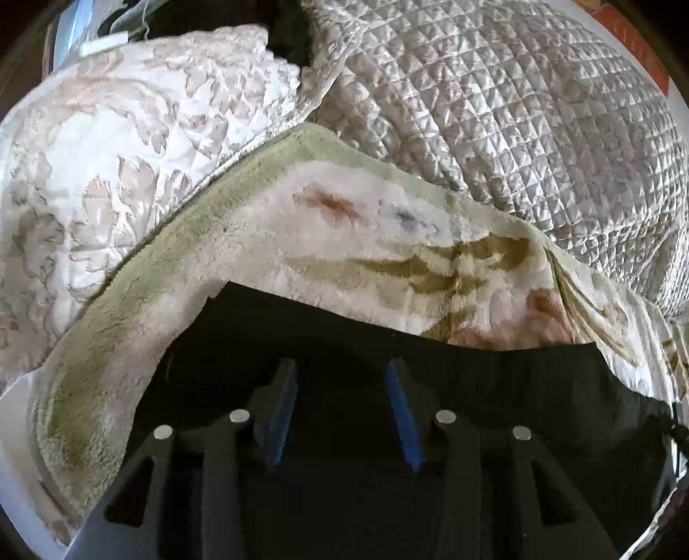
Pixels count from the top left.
farther from camera: the quilted beige bedspread at pixel (516,107) or the black pants at pixel (495,370)?
=> The more distant is the quilted beige bedspread.
Find the depth of the point at (406,233). I need it in cm. Roughly is fine.
=> Roughly 24 cm.
So how far away from us is the point at (197,186) in this picture? I need it in cm. Roughly is fine.
=> The depth is 19 cm.
Quick one: depth of the point at (559,217)? I need it in cm. Roughly is fine.
=> 33 cm, roughly.
